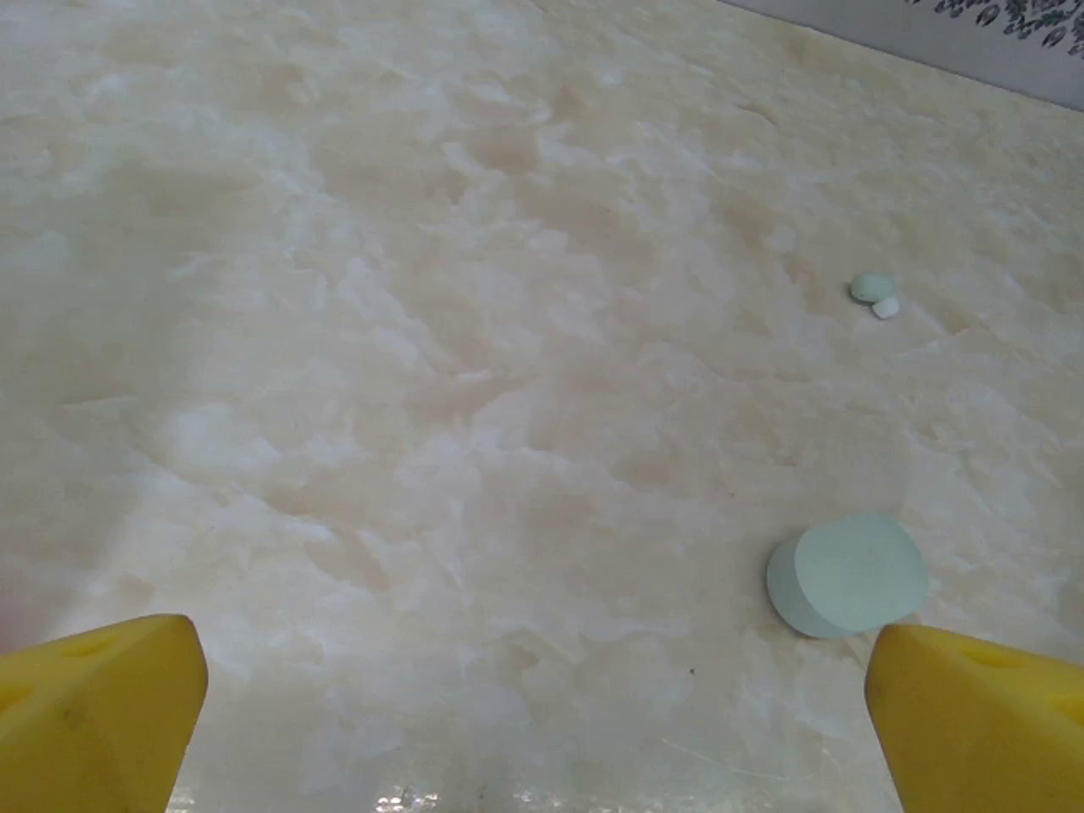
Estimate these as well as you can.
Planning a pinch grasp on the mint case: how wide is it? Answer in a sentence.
I'd put it at 39 millimetres.
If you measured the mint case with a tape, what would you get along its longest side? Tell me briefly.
About 61 millimetres, I think.
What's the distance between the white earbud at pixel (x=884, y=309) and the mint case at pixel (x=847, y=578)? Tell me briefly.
Approximately 168 millimetres.
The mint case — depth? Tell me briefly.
239 millimetres or so.
